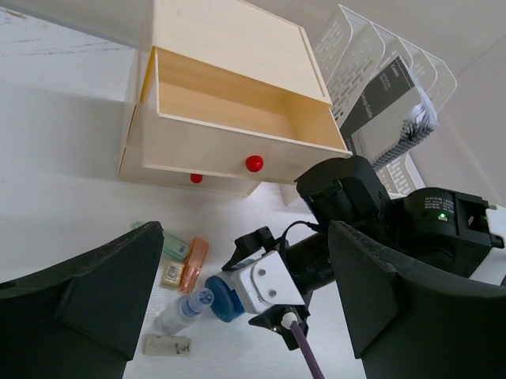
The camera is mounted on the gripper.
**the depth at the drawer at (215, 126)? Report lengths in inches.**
11 in or so.

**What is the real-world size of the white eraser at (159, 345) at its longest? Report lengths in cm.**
Approximately 5 cm.

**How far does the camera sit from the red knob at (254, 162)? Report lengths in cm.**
Its depth is about 33 cm.

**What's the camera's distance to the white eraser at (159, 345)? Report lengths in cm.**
Looks like 37 cm.

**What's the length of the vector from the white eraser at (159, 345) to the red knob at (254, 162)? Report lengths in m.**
roughly 0.25 m

